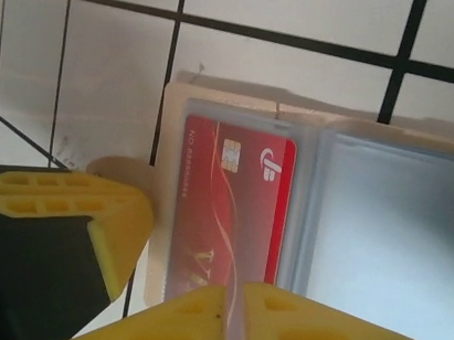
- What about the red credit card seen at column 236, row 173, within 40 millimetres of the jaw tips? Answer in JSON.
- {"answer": false}
